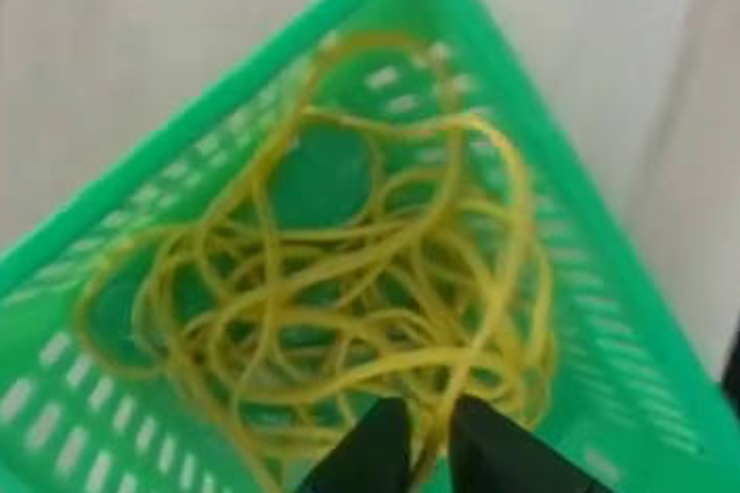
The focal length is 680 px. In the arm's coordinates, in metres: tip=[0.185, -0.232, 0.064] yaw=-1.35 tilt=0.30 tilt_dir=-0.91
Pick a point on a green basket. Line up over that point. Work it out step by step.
Green basket: pixel (86, 443)
Going straight down, the gripper lands at: (348, 336)
Gap right in the picture ~ -0.059 m
Gap up in the picture ~ -0.013 m
Picture right, in the arm's axes = (cos(yaw), sin(yaw)) = (cos(-1.35), sin(-1.35)) = (0.219, -0.976)
Picture up, in the arm's axes = (-sin(yaw), cos(yaw)) = (0.976, 0.219)
Move = gap right * picture right + gap up * picture up = -0.059 * (0.219, -0.976) + (-0.013) * (0.976, 0.219) = (-0.026, 0.055) m
Target = tip + move = (0.185, -0.232) + (-0.026, 0.055) = (0.159, -0.177) m
Length of the move = sqrt((-0.026)**2 + 0.055**2) = 0.061 m
Lined up before moving (within 0.02 m)? 0.061 >= 0.02, so no
